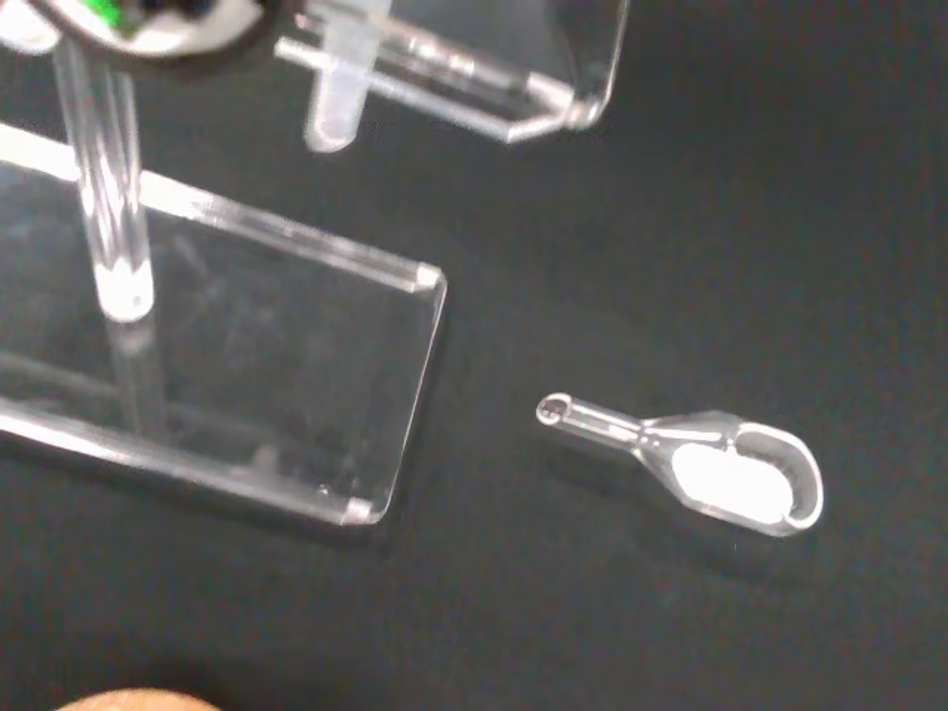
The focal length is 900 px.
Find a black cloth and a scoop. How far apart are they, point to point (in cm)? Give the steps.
Black cloth: at (729, 248), depth: about 38.0 cm
Scoop: at (735, 470), depth: about 32.3 cm
Gap across the image: about 8.7 cm
Depth gap = 38.0 - 32.3 = 5.7 cm
Distance = sqrt(gap across the image^2 + depth gap^2) = sqrt(8.7^2 + 5.7^2) = 10.4 cm
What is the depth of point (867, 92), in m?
0.445
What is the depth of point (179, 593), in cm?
26.6
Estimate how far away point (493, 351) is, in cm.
32.9
